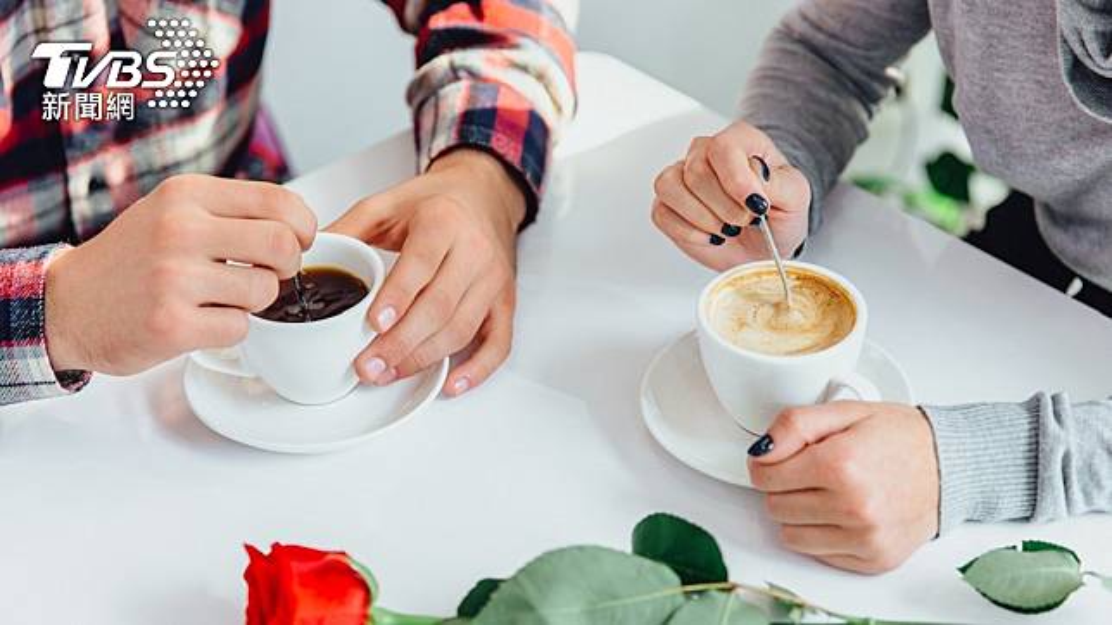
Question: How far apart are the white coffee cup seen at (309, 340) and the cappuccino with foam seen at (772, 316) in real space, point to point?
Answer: about 0.259 m

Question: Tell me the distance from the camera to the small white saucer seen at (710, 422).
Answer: about 1.180 m

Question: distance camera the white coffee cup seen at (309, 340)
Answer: about 1.159 m

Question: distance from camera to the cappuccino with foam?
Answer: about 1.156 m

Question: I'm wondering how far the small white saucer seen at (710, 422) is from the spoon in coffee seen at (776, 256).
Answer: about 0.101 m

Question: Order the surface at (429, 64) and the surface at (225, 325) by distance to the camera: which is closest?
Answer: the surface at (225, 325)

